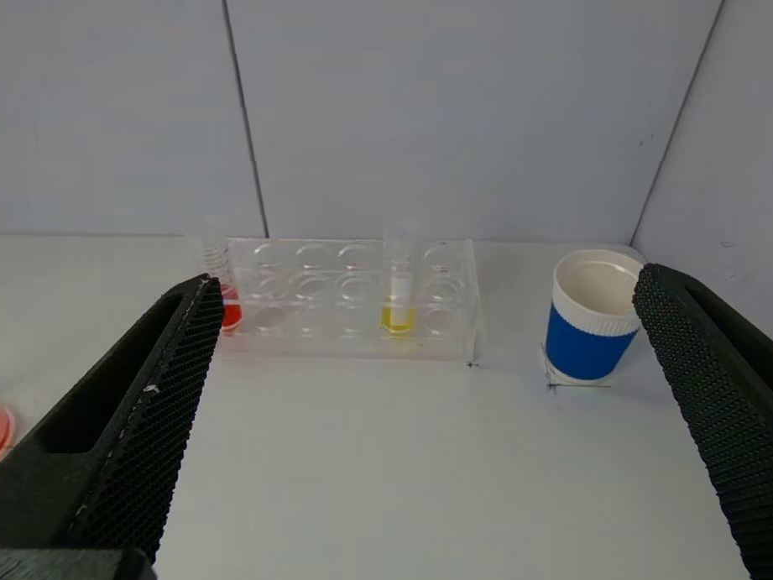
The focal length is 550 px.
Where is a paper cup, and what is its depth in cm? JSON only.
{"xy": [593, 324], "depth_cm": 39.5}
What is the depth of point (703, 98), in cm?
46.0
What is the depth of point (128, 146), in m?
0.528
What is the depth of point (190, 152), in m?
0.533
